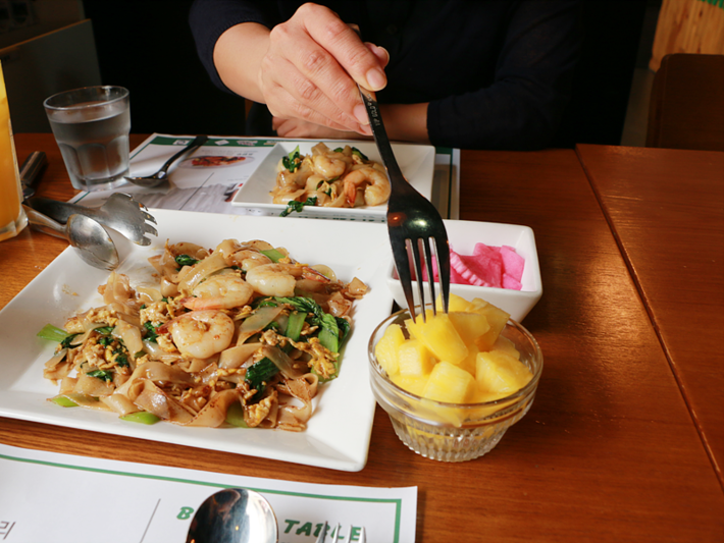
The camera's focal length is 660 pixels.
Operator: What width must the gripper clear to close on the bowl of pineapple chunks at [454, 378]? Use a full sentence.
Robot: The real width of the bowl of pineapple chunks at [454, 378] is roughly 9.1 centimeters.
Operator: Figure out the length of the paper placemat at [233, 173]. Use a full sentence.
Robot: In the real world, the longest dimension of the paper placemat at [233, 173] is about 43.9 centimeters.
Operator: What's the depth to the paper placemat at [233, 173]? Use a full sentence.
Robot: The range from the camera to the paper placemat at [233, 173] is 76.2 centimeters.
